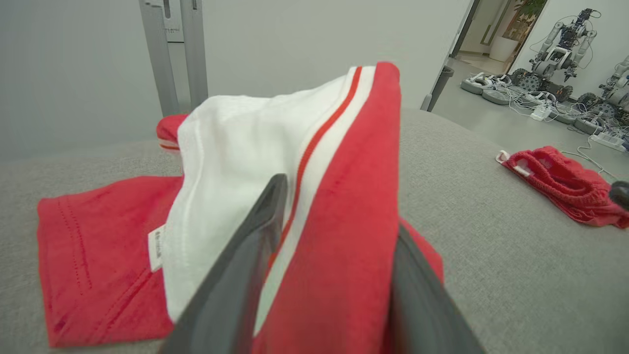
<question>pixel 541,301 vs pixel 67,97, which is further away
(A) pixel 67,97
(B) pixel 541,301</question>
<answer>A</answer>
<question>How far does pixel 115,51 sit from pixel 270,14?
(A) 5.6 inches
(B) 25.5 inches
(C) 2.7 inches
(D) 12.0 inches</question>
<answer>D</answer>
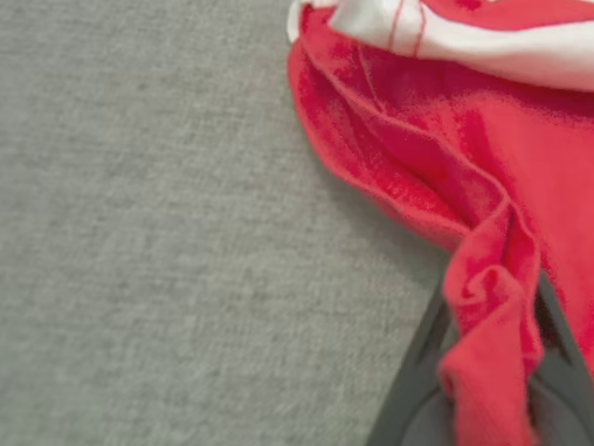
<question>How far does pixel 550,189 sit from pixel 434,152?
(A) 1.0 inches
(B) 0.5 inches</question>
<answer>A</answer>
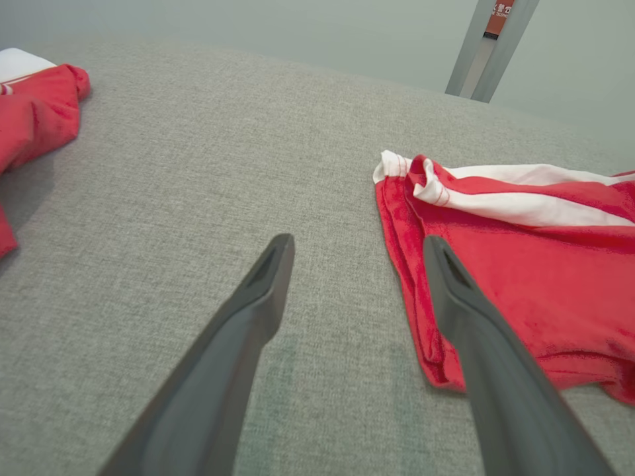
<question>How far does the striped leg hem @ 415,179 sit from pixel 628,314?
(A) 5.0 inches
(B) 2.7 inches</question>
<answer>A</answer>
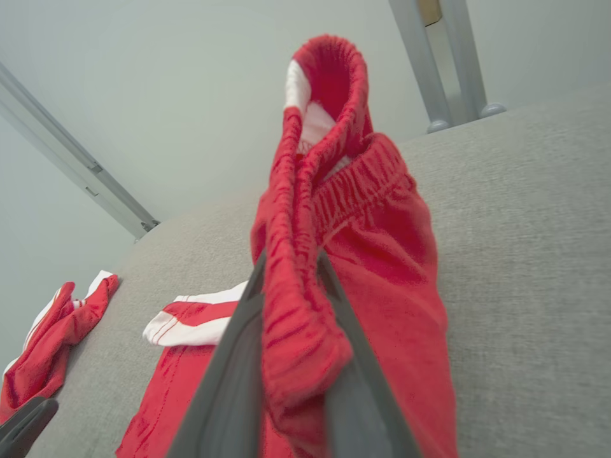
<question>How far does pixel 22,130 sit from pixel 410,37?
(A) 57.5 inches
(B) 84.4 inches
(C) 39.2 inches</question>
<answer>C</answer>
